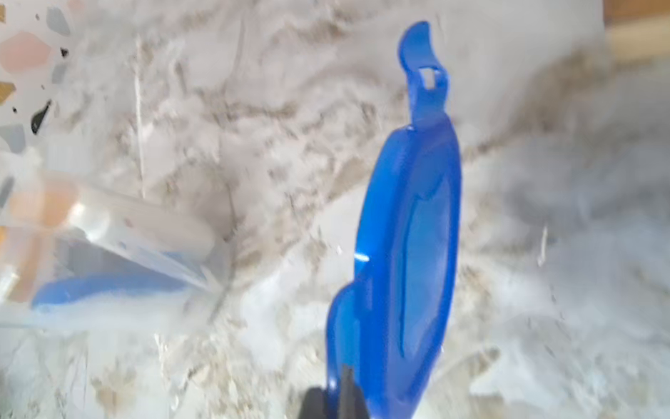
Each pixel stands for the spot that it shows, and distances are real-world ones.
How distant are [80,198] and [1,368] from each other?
0.34 meters

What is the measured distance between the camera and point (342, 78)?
1.013 ft

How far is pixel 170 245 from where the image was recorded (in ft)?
0.97

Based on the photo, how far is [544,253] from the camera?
0.701ft

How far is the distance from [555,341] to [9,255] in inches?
9.77

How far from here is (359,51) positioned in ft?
1.00

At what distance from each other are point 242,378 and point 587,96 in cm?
23.8

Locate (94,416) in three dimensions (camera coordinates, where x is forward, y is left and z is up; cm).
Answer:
(38.1, 17.9, -14.0)

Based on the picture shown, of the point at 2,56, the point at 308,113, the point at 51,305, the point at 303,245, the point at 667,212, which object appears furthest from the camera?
the point at 2,56

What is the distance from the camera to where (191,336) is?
33.8 cm

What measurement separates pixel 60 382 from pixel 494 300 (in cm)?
37.3

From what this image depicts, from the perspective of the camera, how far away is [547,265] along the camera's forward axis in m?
0.21

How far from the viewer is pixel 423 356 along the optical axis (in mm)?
134

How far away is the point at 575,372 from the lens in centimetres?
19.9

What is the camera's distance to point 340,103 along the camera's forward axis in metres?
0.30

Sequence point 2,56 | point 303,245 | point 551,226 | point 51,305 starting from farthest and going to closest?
point 2,56, point 303,245, point 51,305, point 551,226

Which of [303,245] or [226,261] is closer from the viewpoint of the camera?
[303,245]

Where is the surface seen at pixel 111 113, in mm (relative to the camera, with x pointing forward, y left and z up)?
(494, 234, 95)

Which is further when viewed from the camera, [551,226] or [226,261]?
[226,261]

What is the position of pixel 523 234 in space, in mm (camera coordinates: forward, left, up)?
(220, -85, -9)

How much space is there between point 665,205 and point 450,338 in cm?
10.3

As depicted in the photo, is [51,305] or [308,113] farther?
[308,113]

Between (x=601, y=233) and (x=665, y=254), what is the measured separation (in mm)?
23
